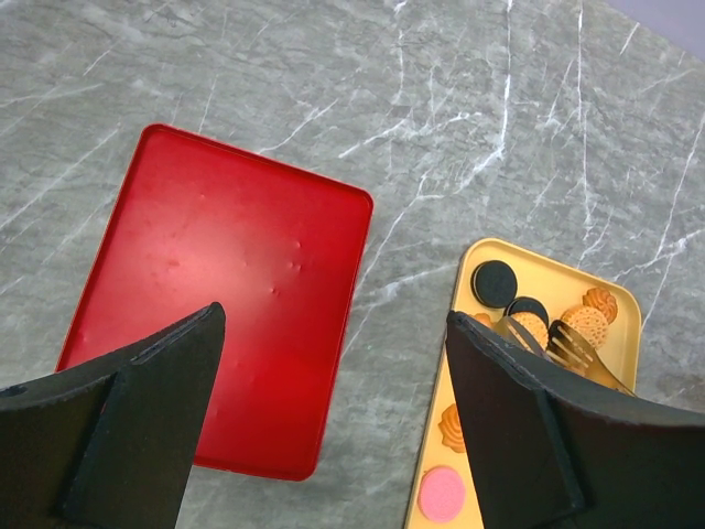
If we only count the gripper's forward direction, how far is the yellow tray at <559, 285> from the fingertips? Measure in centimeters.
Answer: 18.8 cm
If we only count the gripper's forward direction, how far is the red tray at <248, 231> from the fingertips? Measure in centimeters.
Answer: 17.0 cm
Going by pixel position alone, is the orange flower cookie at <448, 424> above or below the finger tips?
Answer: below
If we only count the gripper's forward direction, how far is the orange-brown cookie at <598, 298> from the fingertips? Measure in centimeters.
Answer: 18.0 cm
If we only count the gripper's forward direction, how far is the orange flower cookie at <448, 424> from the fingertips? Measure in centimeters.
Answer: 5.3 cm
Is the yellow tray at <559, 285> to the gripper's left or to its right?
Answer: right
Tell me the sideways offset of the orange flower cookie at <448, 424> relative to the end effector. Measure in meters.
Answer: right by 0.091 m
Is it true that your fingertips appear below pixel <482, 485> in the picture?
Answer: no
